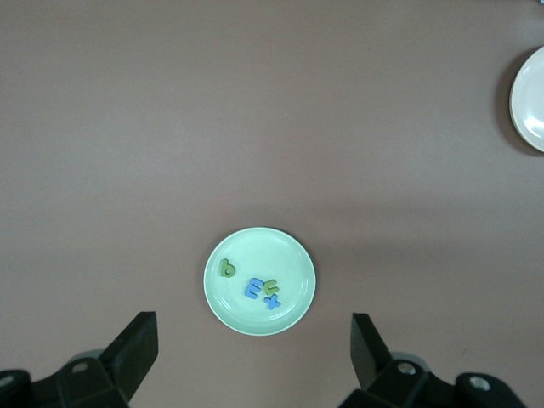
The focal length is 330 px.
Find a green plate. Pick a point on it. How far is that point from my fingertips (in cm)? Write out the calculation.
Where the fingertips would meet: at (254, 332), depth ≈ 16.4 cm
Green plate: at (265, 255), depth ≈ 60.7 cm
Forward = object depth − fingertip depth = 60.7 − 16.4 = 44.3 cm
Right of the fingertips ≈ -0.6 cm
Down from the fingertips ≈ 2.6 cm
Total distance = √(forward² + right² + down²) = √(44.3² + (-0.6)² + 2.6²) = 44.4 cm
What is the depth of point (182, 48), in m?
0.57
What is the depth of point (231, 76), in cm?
58.1
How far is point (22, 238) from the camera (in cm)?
59.7
